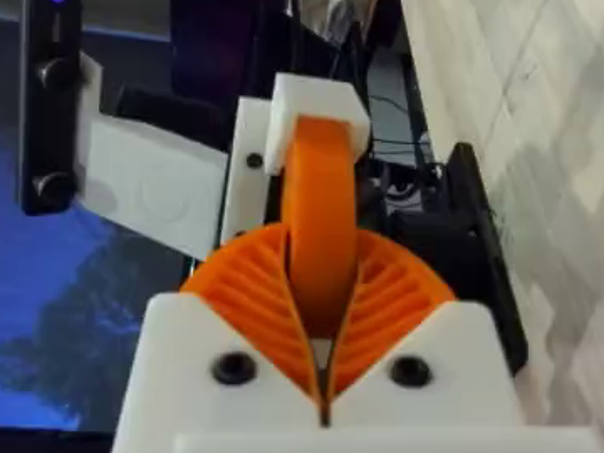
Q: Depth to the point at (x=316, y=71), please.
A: 1.023 m.
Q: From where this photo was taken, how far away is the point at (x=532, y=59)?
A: 0.408 m.
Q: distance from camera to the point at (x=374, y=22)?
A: 1.352 m.
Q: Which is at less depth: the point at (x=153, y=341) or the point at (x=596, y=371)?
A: The point at (x=153, y=341).
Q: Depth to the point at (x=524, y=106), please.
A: 0.413 m.
